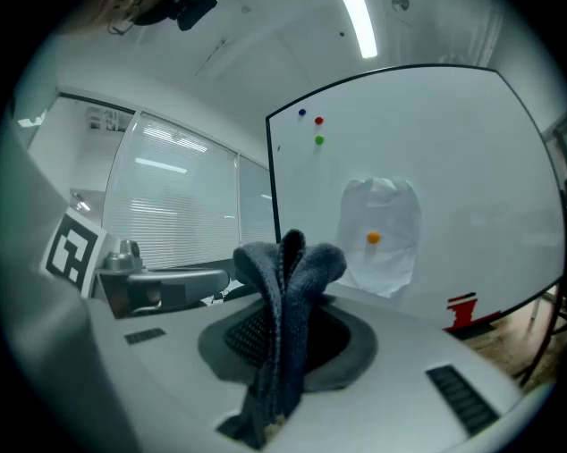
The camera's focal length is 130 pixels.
> So how far away from us is point column 209, row 149 in this picture?
a. 514.9 inches
b. 242.2 inches
c. 53.6 inches
d. 113.9 inches
c.
> What is the depth separation between point column 188, row 274 and point column 378, row 213, the farther of the two?
a. 6.8 inches
b. 10.9 inches
a.
> If I'm looking through this camera, how far away is point column 409, row 178?
a. 15.6 inches
b. 10.0 inches
c. 6.4 inches
b.
> what is distance between point column 409, row 178 and point column 294, row 203
a. 4.9 inches
b. 8.1 inches
c. 13.2 inches
c.
> Could you tell me how far apart point column 378, row 213 and point column 236, row 245 really are?
a. 59.6 inches
b. 124.2 inches
c. 28.6 inches
a.
> Tell me how far it is between point column 223, row 229 and point column 209, row 149.
a. 37.7 inches
b. 73.4 inches
c. 143.1 inches
d. 278.7 inches
a.
